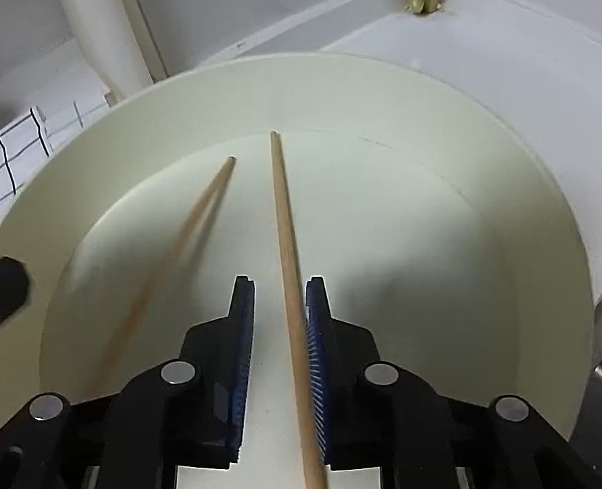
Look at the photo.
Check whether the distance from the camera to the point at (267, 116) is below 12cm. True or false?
False

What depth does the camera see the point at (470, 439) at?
7.2cm

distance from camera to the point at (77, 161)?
23.1cm

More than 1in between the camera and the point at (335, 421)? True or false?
True

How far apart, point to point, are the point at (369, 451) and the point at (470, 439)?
2.0cm

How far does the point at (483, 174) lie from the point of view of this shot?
20.3cm

